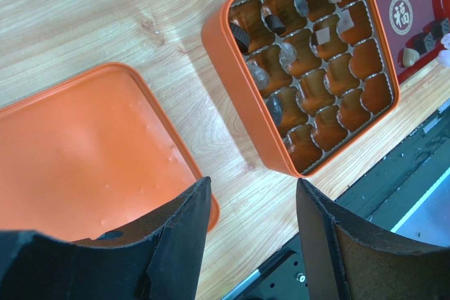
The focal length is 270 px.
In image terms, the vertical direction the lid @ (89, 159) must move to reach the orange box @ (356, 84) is up.
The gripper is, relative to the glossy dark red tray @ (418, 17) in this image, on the left.
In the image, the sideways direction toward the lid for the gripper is left.
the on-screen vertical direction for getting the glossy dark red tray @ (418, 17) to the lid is down
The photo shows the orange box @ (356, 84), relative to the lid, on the right.
